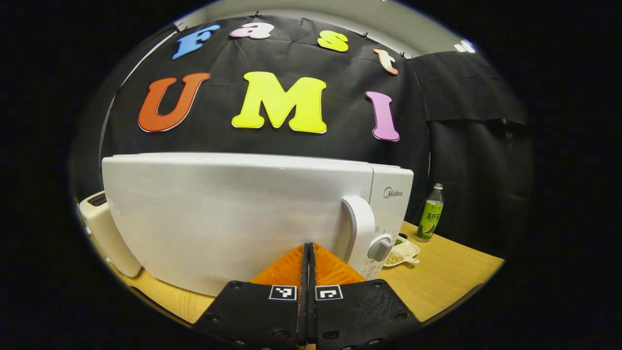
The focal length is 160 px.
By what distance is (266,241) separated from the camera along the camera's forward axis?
123 mm

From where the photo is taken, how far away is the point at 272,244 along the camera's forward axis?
0.411ft

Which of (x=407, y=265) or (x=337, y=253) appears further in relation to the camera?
(x=407, y=265)

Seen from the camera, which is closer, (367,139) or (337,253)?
(337,253)

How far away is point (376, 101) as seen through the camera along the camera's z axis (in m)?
0.613

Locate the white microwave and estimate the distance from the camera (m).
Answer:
(233,214), 0.112 m

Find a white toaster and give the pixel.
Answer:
(104, 233)

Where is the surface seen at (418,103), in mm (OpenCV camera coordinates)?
(693, -527, 688)

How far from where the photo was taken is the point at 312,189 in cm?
12.7

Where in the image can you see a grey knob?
[379, 249]

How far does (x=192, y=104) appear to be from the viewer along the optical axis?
0.381 meters

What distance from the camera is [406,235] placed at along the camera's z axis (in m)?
0.389

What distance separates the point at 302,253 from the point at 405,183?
0.142 metres

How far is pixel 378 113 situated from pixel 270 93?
489 mm

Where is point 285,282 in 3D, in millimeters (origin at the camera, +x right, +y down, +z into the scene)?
(-15, 75, 76)

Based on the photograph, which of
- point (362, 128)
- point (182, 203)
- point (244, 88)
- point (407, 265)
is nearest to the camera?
point (182, 203)

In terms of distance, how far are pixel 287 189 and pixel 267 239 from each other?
56 millimetres

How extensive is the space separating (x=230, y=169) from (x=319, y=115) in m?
0.518

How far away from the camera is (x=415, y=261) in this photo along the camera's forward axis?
243mm

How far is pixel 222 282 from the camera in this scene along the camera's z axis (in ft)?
0.384
